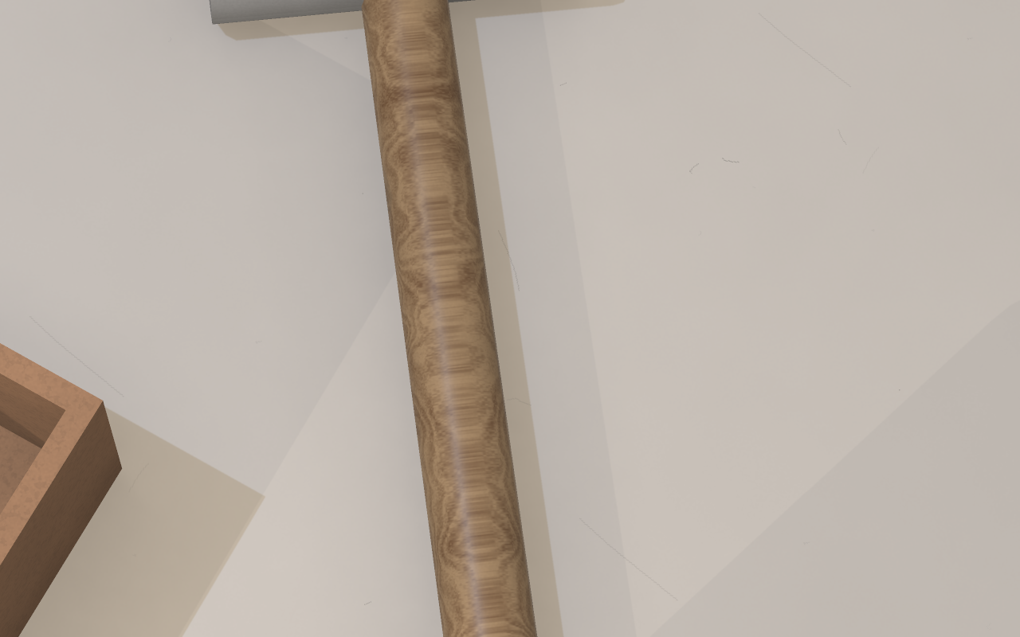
Operator: How far is the surface at (429, 43) from me, looking through this camera?
(a) 696 mm (b) 466 mm
Robot: a
Operator: What's the distance from my viewpoint to the surface at (21, 425)?
(a) 1299 mm (b) 658 mm
Robot: b
Operator: Find the distance between the surface at (225, 7) and the camera.
(a) 2668 mm (b) 1367 mm (c) 5208 mm (d) 701 mm
Robot: d
Operator: Tell me how far into the scene the surface at (34, 156) sits, measured from the camera.
(a) 382 mm (b) 703 mm
Robot: b
Operator: Could you estimate how far the surface at (74, 507) is from the camera?
(a) 965 mm (b) 1445 mm (c) 430 mm (d) 644 mm
Robot: d
Operator: 1300 mm — is the surface at (428, 436) closer than that to the camera?
(a) No (b) Yes
Robot: b
Operator: Give the depth of the surface at (775, 397) relative to the camera.
(a) 702 mm (b) 486 mm
Robot: a
